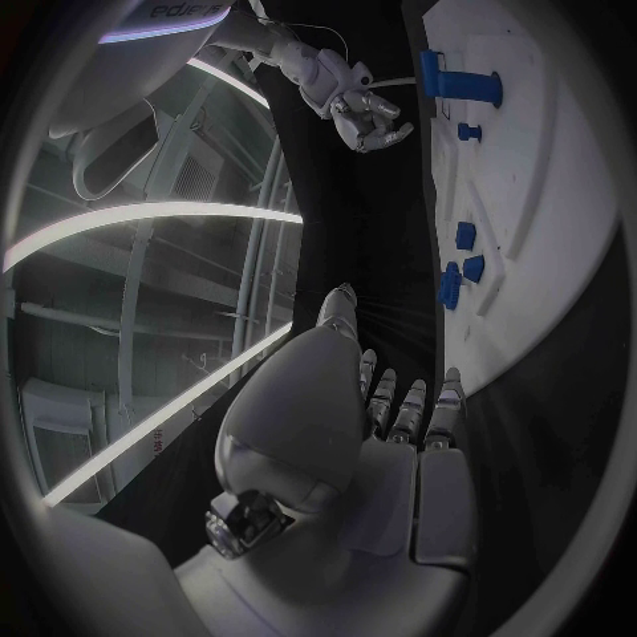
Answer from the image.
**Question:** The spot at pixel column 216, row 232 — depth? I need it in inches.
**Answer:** 78.9 in

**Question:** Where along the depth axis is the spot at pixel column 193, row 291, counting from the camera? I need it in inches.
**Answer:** 71.6 in

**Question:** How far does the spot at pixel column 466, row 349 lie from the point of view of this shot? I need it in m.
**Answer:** 0.145 m

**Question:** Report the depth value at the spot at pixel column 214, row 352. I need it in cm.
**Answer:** 219.3 cm

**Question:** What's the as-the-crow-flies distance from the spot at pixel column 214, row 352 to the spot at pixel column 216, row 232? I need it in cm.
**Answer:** 127.6 cm

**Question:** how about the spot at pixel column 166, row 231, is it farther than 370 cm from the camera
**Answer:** no

